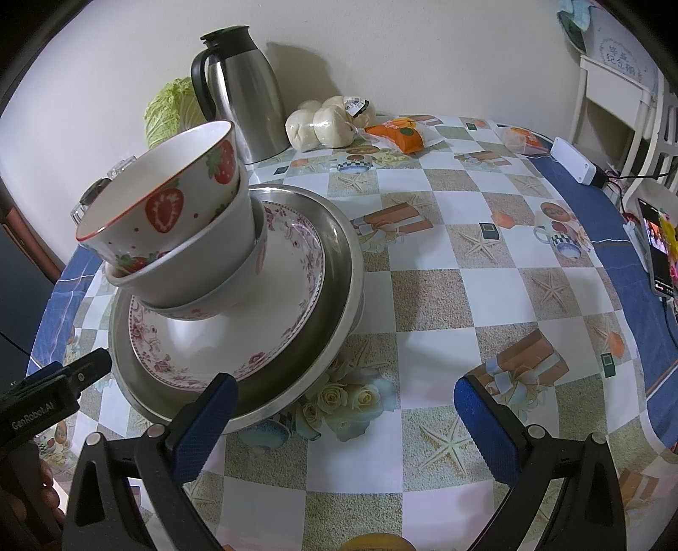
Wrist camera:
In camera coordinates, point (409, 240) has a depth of 25.3 cm.
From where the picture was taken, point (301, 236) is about 21.2 cm away.
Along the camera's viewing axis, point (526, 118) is 38.8 cm out.
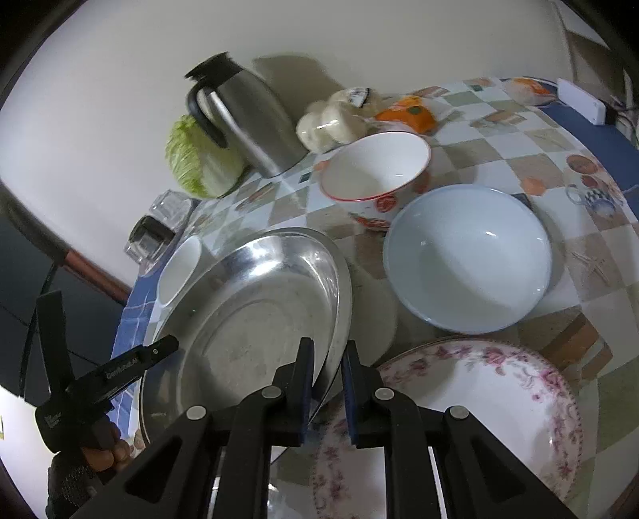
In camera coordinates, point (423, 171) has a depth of 17.3 cm.
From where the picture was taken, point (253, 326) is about 21.1 cm away.
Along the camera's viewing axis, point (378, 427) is 6.6 cm out.
